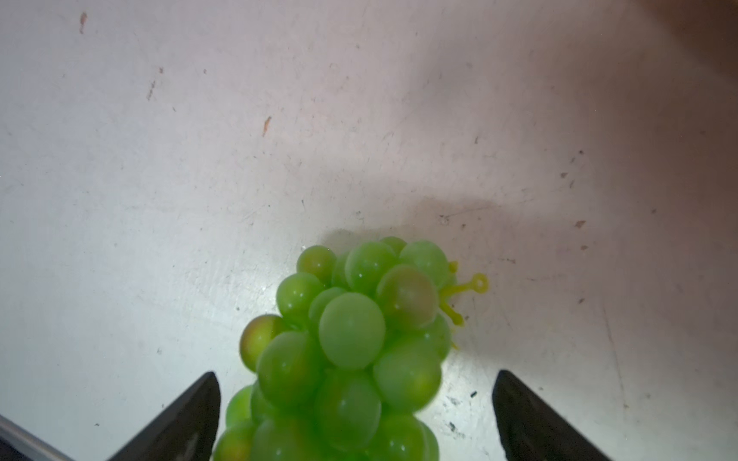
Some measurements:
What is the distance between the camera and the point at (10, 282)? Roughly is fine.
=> 166 millimetres
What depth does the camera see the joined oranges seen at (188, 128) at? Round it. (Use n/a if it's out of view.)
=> n/a
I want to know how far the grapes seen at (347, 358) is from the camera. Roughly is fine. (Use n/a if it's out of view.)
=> 74 millimetres
